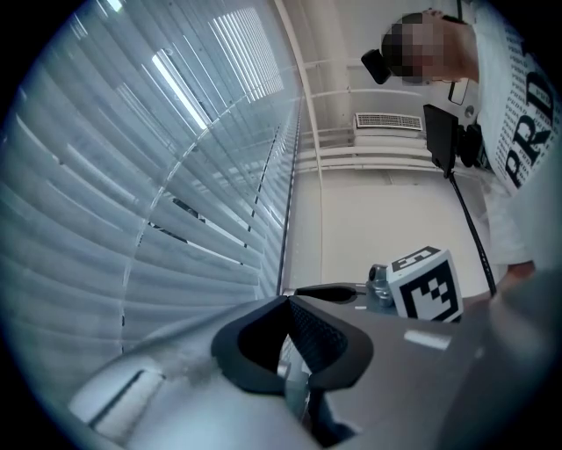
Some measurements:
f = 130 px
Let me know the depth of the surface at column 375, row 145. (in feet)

4.0ft

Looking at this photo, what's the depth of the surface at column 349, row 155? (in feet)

4.3ft

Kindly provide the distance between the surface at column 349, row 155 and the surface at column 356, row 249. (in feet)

3.5ft

